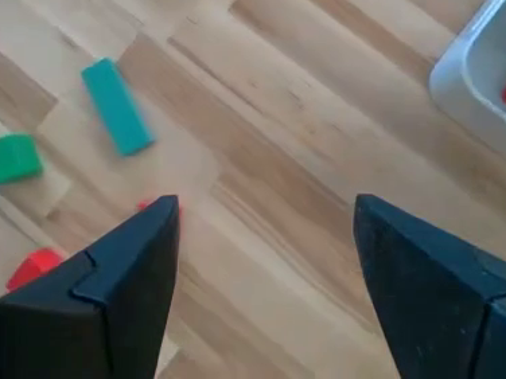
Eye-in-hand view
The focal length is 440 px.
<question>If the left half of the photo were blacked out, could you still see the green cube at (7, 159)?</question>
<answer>no</answer>
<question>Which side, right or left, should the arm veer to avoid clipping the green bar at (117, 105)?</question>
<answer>right</answer>
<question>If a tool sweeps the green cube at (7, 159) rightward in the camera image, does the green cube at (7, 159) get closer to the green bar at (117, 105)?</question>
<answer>yes</answer>
